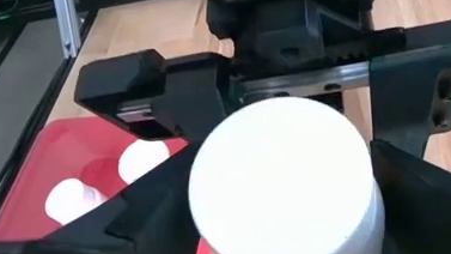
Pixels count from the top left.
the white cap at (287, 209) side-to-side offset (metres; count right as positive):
-0.005
